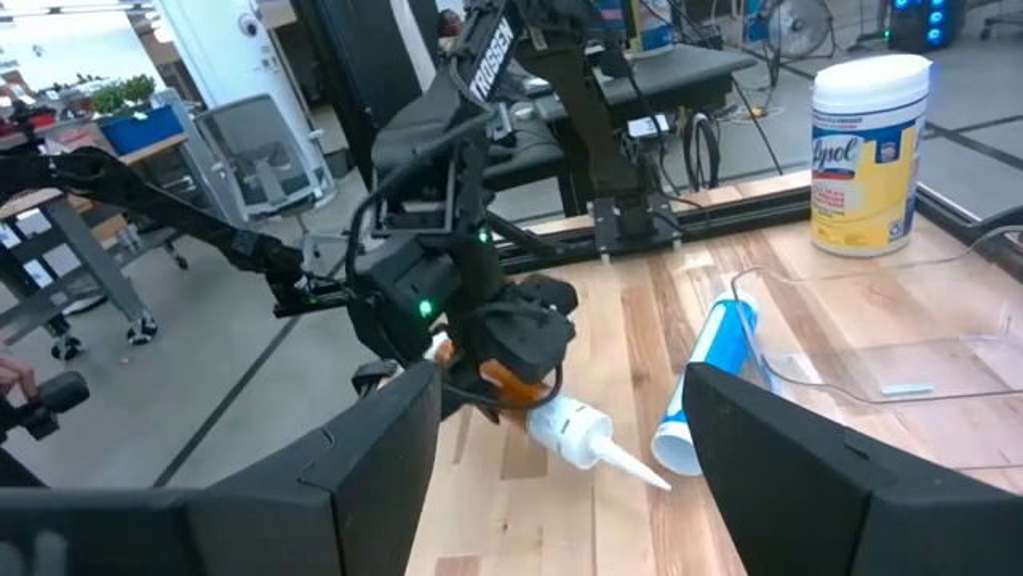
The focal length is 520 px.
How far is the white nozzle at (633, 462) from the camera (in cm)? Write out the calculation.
Actual size: about 6.3 cm
Edge pixels: (588, 440), (660, 475)
Size in the image = sqrt((660 - 588)^2 + (475 - 440)^2) = 80 px
Distance from the camera = focal length * actual size / size in the image = 520 * 6.3 / 80 = 41.0 cm
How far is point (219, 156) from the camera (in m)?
3.25
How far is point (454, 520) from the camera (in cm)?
46.1
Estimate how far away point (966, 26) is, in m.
4.28
